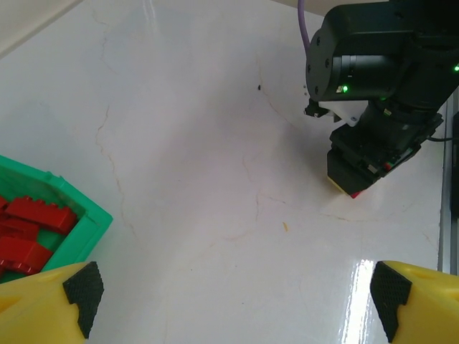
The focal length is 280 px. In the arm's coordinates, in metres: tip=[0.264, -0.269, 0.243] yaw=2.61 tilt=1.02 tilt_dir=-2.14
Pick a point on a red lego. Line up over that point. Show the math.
Red lego: pixel (56, 220)
Going straight down, the gripper lands at: (222, 326)
Offset right in the picture: about -0.178 m
Offset up in the picture: about 0.095 m
Picture right, in the arm's axes = (cos(yaw), sin(yaw)) = (cos(2.61), sin(2.61)) = (-0.862, 0.507)
Picture up, in the arm's axes = (-sin(yaw), cos(yaw)) = (-0.507, -0.862)
Move = offset right * picture right + offset up * picture up = -0.178 * (-0.862, 0.507) + 0.095 * (-0.507, -0.862) = (0.105, -0.172) m
New position = tip + move = (0.264, -0.269) + (0.105, -0.172) = (0.369, -0.441) m
Distance to move = sqrt(0.105^2 + (-0.172)^2) = 0.202 m
Lined up before the move (within 0.02 m)? 0.202 >= 0.02, so no
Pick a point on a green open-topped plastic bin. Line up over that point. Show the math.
Green open-topped plastic bin: pixel (21, 180)
Going straight down, the gripper lands at: (222, 326)
Offset right in the picture: about -0.214 m
Offset up in the picture: about 0.128 m
Picture right, in the arm's axes = (cos(yaw), sin(yaw)) = (cos(2.61), sin(2.61)) = (-0.862, 0.507)
Picture up, in the arm's axes = (-sin(yaw), cos(yaw)) = (-0.507, -0.862)
Move = offset right * picture right + offset up * picture up = -0.214 * (-0.862, 0.507) + 0.128 * (-0.507, -0.862) = (0.120, -0.219) m
New position = tip + move = (0.264, -0.269) + (0.120, -0.219) = (0.384, -0.488) m
Distance to move = sqrt(0.120^2 + (-0.219)^2) = 0.250 m
Lined up before the move (within 0.02 m)? 0.250 >= 0.02, so no
